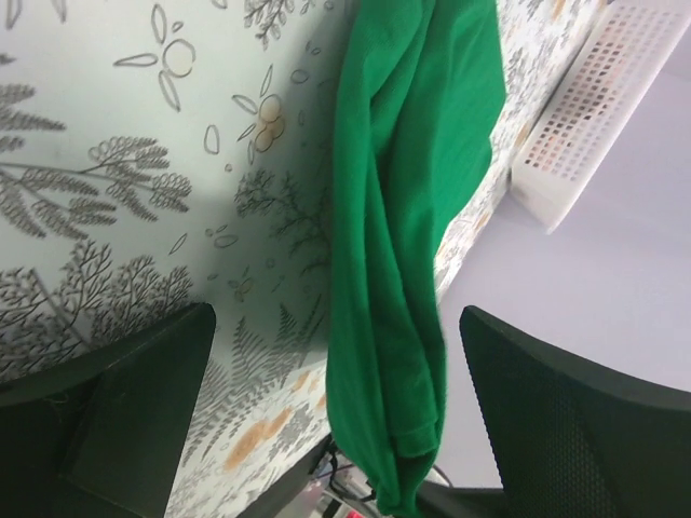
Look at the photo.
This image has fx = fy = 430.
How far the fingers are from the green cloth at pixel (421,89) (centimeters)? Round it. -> 8
